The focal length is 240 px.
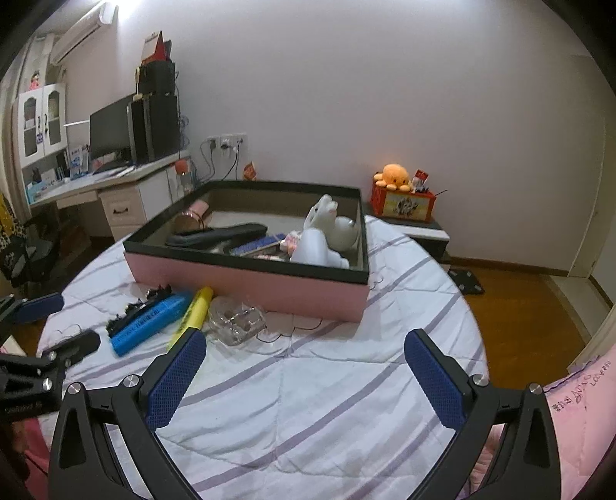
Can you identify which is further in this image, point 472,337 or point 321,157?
point 321,157

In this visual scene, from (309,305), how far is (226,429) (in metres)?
0.13

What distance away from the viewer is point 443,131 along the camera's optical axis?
3.390 feet

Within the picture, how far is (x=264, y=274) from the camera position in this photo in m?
0.20

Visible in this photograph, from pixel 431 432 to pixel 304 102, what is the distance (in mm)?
1337

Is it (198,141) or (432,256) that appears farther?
(198,141)

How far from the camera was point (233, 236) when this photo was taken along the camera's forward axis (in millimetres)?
283

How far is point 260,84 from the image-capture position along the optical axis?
98.5cm

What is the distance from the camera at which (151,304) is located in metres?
0.20

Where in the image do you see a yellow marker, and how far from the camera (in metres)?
(192,317), 0.191 metres

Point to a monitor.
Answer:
(111, 135)

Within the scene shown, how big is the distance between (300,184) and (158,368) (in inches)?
14.09

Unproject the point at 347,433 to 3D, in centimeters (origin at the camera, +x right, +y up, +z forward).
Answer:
(2.9, -11.3, 12.6)

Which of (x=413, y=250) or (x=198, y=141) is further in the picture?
(x=198, y=141)

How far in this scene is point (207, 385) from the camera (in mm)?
154

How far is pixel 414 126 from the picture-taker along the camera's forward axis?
1.05 metres

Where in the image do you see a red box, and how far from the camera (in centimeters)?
[399, 195], 108.6 centimeters

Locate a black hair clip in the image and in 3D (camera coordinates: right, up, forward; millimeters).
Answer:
[137, 307], at (-170, -45, 197)

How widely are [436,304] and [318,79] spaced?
1239 millimetres

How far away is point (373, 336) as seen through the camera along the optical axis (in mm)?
198

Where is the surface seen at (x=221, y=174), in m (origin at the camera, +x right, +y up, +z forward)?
(-0.486, 0.535, 1.288)
